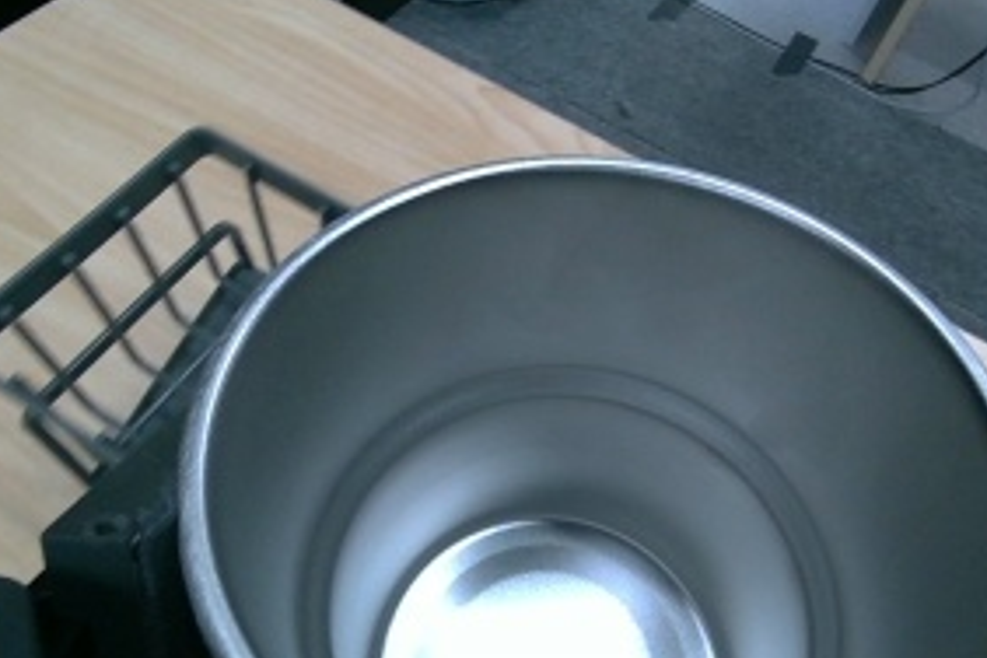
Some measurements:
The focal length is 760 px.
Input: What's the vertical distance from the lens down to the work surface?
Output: ~27 cm
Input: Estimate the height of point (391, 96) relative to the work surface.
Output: ~0 cm
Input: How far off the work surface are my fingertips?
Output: ~17 cm
